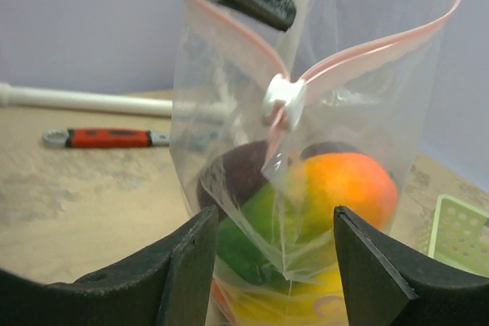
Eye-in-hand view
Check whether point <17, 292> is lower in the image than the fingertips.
yes

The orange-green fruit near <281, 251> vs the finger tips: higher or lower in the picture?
lower

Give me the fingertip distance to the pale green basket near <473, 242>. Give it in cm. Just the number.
39.4

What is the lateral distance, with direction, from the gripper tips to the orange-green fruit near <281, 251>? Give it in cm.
0.3 right

